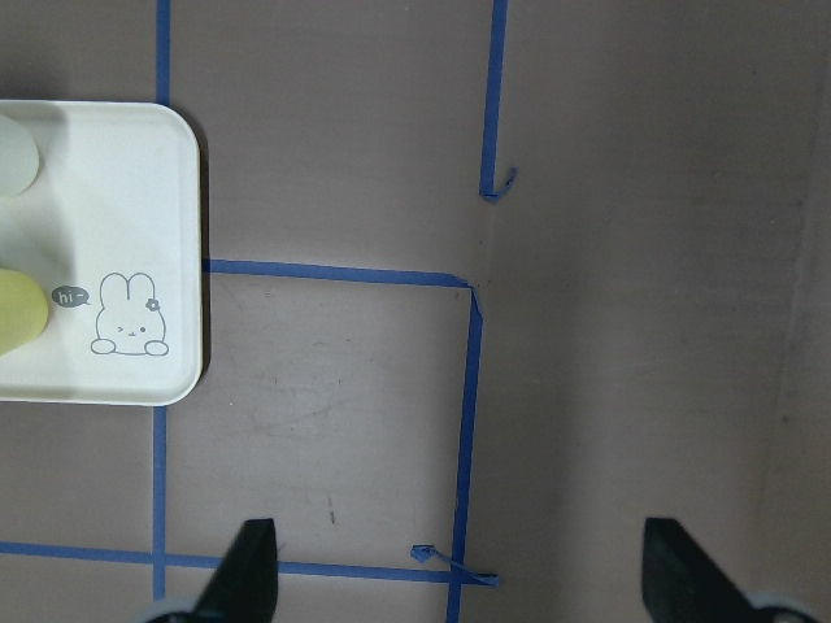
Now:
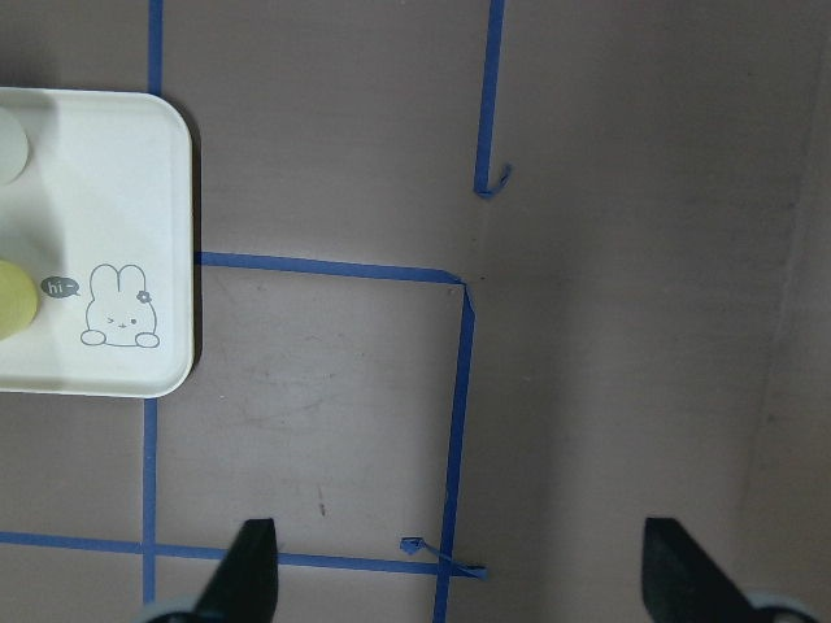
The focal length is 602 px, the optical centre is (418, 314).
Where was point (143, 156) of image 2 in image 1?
[151, 165]
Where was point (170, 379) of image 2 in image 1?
[179, 387]
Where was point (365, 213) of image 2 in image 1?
[372, 218]
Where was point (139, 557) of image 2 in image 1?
[149, 567]
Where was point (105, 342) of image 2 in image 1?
[115, 350]
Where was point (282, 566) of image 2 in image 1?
[292, 575]
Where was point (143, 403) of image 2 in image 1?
[152, 411]
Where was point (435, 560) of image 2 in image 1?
[446, 567]
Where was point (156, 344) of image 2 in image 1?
[165, 352]
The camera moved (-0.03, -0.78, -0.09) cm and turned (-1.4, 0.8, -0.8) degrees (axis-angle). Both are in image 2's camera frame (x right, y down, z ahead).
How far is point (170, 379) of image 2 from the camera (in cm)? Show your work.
Same point in image 1: (179, 387)
Lens distortion: small
Corrected for the turn = (179, 387) rotated by (1.4, -0.8, 0.8) degrees = (169, 369)
Parallax in y = 369 - 379 = -10 px
Pixels from centre = 369 - 314 = 55 px
Depth = (focal length * move down - pixels from centre * move ahead) / parallax = (602 * (-0.78) - 55 * (-0.09)) / (-10) = (-469.56 - (-4.95)) / (-10) = -464.61 / (-10) = 46.5 cm
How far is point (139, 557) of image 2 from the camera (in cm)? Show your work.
Same point in image 1: (149, 567)
Lens distortion: small
Corrected for the turn = (149, 567) rotated by (1.4, -0.8, 0.8) degrees = (138, 548)
Parallax in y = 548 - 557 = -9 px, too small to triangulate
Estimated depth ≈ 49.1 cm
